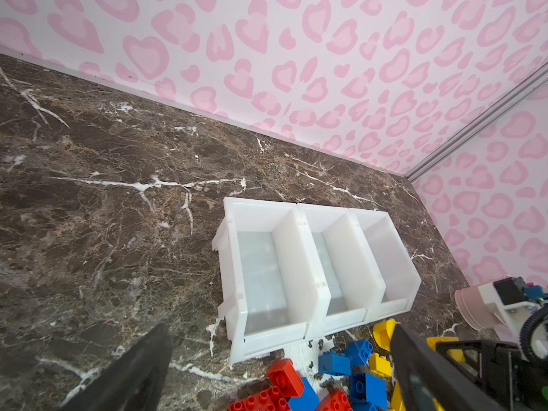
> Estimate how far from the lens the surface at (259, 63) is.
47.5 cm
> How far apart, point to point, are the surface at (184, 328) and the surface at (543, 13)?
91.2 cm
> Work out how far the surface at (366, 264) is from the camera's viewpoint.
38.1 cm
